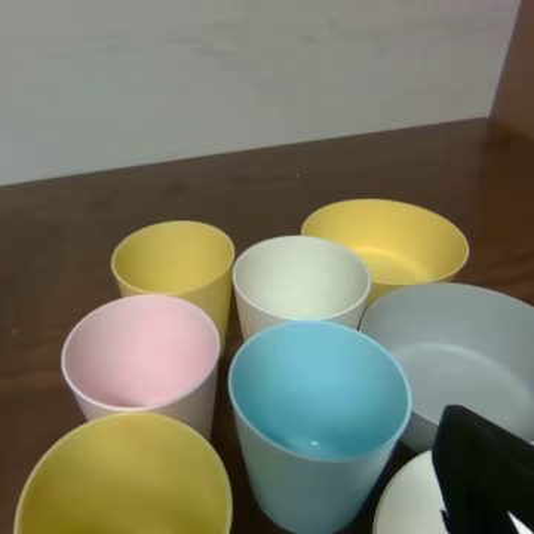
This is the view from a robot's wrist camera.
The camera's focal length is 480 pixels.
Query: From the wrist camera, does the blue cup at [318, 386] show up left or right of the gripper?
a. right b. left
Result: a
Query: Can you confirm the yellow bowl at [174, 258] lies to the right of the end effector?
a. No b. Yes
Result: a
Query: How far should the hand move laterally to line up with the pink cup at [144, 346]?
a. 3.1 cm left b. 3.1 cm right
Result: a
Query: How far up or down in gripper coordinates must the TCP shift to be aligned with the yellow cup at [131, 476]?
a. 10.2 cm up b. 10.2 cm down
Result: b
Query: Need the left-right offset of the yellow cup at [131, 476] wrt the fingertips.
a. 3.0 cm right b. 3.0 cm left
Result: b
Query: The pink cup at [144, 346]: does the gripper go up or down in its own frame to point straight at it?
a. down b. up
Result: a
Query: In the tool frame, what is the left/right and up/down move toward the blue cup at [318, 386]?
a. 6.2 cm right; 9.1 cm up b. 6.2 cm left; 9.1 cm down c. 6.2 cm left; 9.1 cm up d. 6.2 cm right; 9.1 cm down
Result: d
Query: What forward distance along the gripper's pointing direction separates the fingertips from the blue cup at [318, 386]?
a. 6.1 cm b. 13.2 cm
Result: b
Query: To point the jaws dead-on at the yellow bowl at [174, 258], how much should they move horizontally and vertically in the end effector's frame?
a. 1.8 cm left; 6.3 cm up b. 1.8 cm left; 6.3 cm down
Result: b
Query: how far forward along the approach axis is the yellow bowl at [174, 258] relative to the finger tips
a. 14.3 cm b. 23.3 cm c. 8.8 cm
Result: b
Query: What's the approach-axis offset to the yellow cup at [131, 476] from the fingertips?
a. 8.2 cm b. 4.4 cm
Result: a
